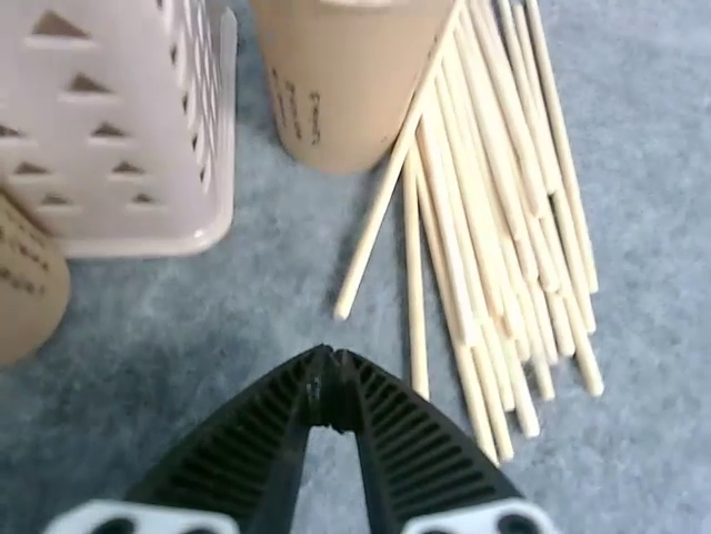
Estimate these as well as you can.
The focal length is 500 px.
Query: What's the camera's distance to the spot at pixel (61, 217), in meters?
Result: 0.16m.
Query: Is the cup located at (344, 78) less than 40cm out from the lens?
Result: Yep.
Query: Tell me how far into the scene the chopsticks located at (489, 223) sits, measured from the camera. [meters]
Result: 0.20m.
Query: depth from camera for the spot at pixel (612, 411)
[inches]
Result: 7in.
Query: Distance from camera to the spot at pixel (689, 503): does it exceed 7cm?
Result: Yep.
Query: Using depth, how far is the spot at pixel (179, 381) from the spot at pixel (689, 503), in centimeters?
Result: 17cm.
